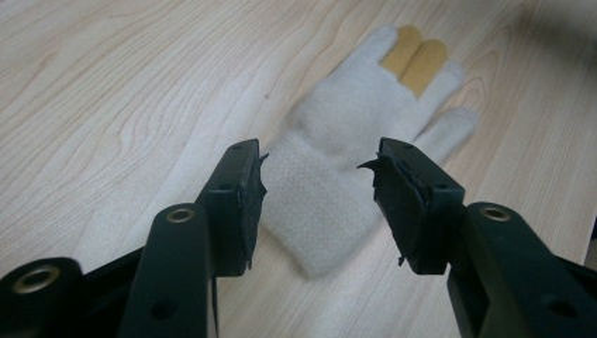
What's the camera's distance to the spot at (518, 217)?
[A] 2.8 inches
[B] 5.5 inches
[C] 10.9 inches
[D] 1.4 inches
A
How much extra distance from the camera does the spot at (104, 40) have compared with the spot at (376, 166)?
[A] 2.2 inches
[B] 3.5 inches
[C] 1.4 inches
B
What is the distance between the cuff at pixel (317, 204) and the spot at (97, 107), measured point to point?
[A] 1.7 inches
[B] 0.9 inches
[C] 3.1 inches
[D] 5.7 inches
D
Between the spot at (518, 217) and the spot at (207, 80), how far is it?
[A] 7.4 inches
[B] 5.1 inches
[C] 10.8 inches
A
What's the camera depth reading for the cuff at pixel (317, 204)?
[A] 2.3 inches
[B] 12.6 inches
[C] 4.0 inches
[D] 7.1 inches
D
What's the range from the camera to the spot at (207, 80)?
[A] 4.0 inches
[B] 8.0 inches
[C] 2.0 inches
B
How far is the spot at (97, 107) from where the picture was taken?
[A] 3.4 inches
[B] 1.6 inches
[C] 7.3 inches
C
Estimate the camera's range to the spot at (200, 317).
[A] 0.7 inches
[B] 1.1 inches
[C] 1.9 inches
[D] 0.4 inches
C
